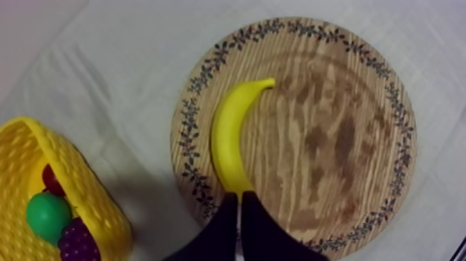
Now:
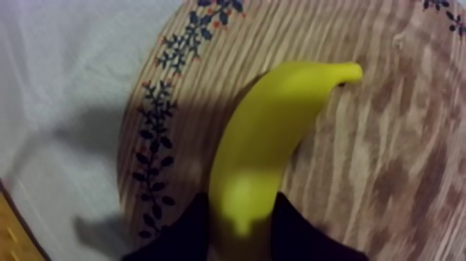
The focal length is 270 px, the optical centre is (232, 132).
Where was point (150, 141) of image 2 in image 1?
[187, 126]
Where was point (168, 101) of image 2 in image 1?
[195, 107]
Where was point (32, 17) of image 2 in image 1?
[111, 68]
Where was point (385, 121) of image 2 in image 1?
[306, 107]
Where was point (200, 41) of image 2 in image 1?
[207, 79]
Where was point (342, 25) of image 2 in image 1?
[277, 62]
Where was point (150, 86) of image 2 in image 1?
[186, 101]
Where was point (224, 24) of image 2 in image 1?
[218, 70]
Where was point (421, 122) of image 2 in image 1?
[330, 105]
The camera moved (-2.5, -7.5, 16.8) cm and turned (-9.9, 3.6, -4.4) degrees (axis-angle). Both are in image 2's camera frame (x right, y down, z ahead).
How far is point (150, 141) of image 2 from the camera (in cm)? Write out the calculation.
Same point in image 1: (187, 126)
Lens distortion: small
Without the rotation = (187, 126) rotated by (9.9, -3.6, 4.4) degrees = (171, 74)
Parallax in y = 74 - 141 = -67 px
Pixels from centre = 74 - 132 = -58 px
Depth = (focal length · move down - pixels from centre · move ahead) / parallax = (270 · (-7.5) - (-58) · 16.8) / (-67) = (-2025 - (-974.4)) / (-67) = -1050.6 / (-67) = 15.7 cm
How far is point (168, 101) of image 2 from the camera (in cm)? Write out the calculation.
Same point in image 1: (195, 107)
Lens distortion: small
Without the rotation = (195, 107) rotated by (9.9, -3.6, 4.4) degrees = (180, 55)
Parallax in y = 55 - 101 = -46 px
Pixels from centre = 55 - 132 = -77 px
Depth = (focal length · move down - pixels from centre · move ahead) / parallax = (270 · (-7.5) - (-77) · 16.8) / (-46) = (-2025 - (-1293.6)) / (-46) = -731.4 / (-46) = 15.9 cm
